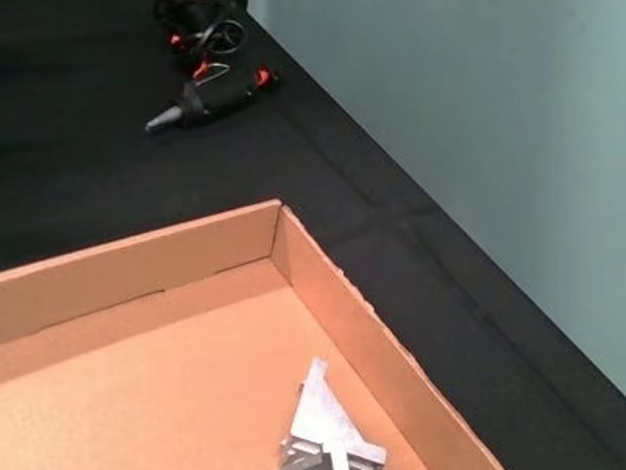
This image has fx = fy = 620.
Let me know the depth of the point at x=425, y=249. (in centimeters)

I'd say 38.8 centimeters.

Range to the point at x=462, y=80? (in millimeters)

Estimated at 741 millimeters.

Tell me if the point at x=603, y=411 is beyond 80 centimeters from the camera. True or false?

false

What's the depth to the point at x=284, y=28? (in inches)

I'd say 41.6 inches.

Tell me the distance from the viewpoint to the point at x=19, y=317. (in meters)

It's roughly 0.272 meters from the lens.

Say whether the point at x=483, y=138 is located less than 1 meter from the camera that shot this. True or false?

true

